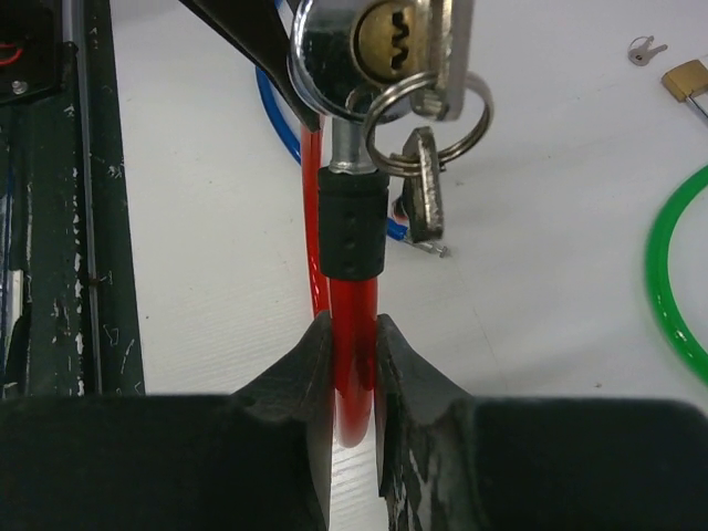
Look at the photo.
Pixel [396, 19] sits 0.07 metres from the camera.
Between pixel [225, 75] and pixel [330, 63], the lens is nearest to pixel [330, 63].
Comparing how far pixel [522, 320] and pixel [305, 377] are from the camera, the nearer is pixel [305, 377].
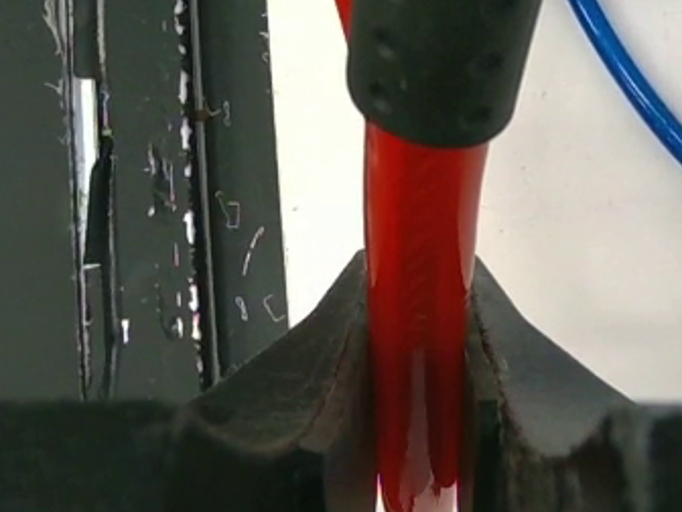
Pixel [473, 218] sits 0.09 metres from the camera.
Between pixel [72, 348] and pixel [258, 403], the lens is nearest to pixel [258, 403].
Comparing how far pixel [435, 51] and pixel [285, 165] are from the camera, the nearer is pixel [435, 51].
